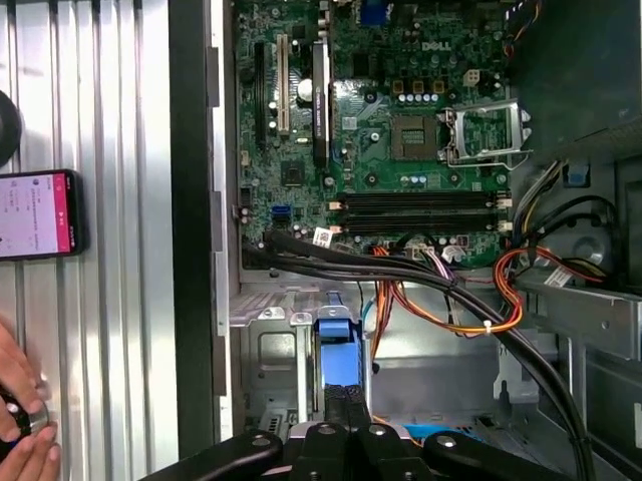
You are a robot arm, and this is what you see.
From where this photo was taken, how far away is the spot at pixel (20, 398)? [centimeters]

35.1

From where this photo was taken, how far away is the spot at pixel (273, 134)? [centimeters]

35.7

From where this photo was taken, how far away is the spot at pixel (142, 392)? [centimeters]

37.6

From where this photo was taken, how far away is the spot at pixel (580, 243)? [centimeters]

37.1

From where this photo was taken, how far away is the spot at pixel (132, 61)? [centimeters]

37.4

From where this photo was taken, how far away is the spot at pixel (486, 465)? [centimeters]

9.9

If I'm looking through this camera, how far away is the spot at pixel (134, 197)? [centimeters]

37.5

